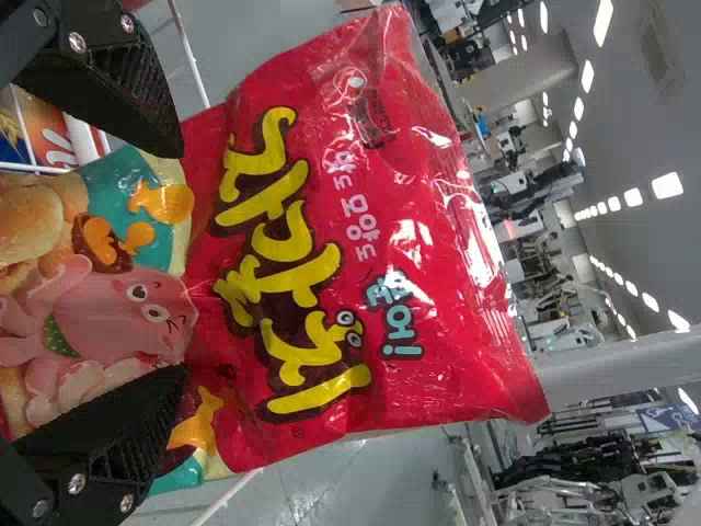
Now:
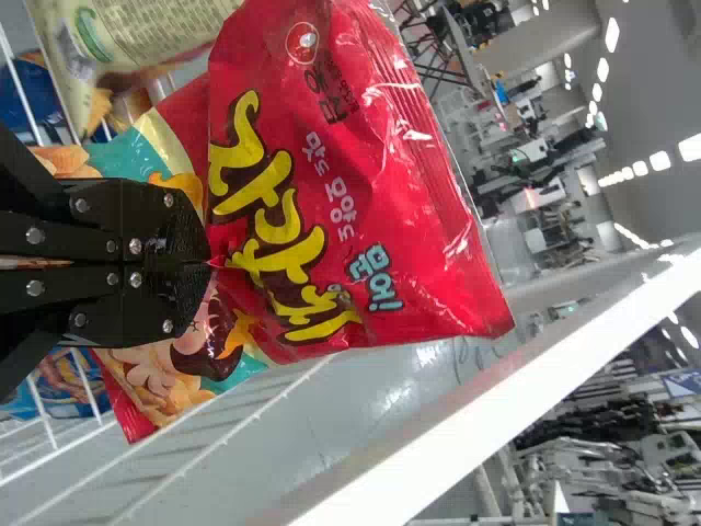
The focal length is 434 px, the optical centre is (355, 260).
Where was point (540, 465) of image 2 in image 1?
[518, 503]
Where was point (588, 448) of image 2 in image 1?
[567, 488]
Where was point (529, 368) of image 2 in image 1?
out of view
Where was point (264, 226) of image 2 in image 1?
moved
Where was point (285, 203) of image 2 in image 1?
moved
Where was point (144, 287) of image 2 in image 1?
out of view
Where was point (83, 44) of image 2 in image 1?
out of view
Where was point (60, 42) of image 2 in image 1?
out of view
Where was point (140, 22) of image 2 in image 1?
out of view
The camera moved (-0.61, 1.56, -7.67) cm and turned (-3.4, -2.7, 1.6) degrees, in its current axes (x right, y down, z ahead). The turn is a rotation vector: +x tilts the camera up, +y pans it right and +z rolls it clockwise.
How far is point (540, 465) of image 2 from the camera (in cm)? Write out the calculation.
In image 1: (518, 503)
Lens distortion: small
With the camera's turn undone = (518, 503) rotated by (3.4, 2.7, -1.6) degrees = (543, 470)
Shift in y = 470 - 465 = 5 px, too small to triangulate
Depth by eye ~ 308.7 cm
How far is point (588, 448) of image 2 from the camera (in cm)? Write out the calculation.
In image 1: (567, 488)
Lens distortion: small
With the camera's turn undone = (567, 488) rotated by (3.4, 2.7, -1.6) degrees = (592, 455)
Shift in y = 455 - 448 = 7 px, too small to triangulate
Depth by eye ~ 289.5 cm
